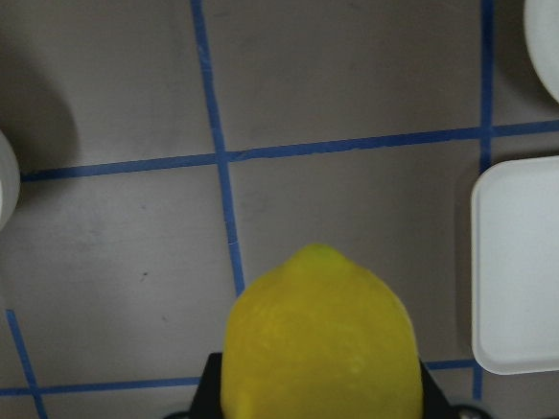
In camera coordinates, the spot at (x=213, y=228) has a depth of 432mm.
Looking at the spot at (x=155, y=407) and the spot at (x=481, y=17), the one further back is the spot at (x=155, y=407).
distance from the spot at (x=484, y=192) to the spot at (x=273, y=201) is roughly 194mm
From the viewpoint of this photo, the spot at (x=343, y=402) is 113mm away.
